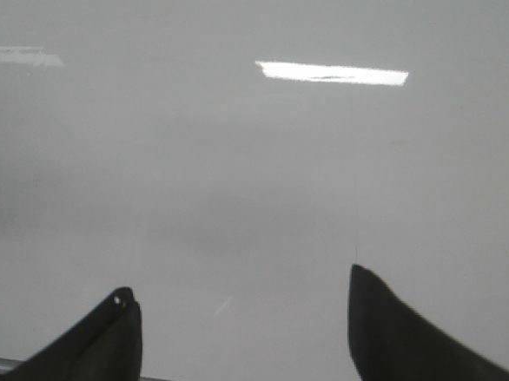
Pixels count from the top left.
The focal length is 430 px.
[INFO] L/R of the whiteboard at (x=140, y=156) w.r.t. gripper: left
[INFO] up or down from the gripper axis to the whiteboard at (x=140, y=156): down
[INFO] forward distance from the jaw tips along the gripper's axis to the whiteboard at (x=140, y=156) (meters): 0.258
